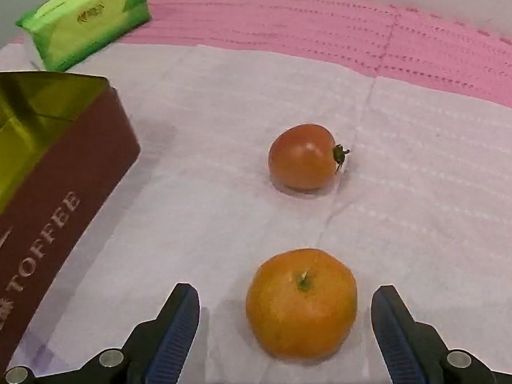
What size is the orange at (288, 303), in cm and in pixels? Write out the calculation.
Real span ~ 3.8 cm
Edge pixels: (245, 303), (356, 303)
Span in the image = 356 - 245 = 111 px
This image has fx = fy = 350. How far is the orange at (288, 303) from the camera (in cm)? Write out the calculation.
Distance = focal length * real span / span in the image = 350 * 3.8 / 111 = 12.0 cm
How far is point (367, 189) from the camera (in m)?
0.173
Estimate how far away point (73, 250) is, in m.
0.160
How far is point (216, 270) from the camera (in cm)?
15.1
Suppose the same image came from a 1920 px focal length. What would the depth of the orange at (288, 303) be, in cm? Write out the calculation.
Distance = focal length * real span / span in the image = 1920 * 3.8 / 111 = 65.7 cm
